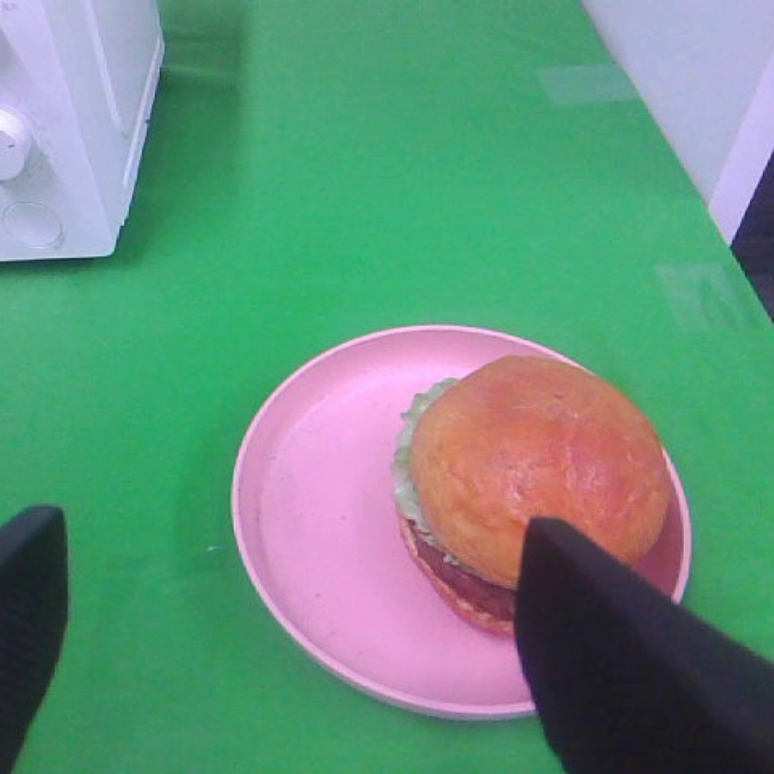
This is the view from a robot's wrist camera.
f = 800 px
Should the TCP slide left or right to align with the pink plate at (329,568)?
Right, that's it.

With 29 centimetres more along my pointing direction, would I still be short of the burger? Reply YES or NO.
NO

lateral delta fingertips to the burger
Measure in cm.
9.0 centimetres to the right to line up with the burger.

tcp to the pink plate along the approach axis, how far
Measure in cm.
22.2 centimetres or so.

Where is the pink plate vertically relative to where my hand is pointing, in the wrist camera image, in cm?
Approximately 15.8 centimetres down.

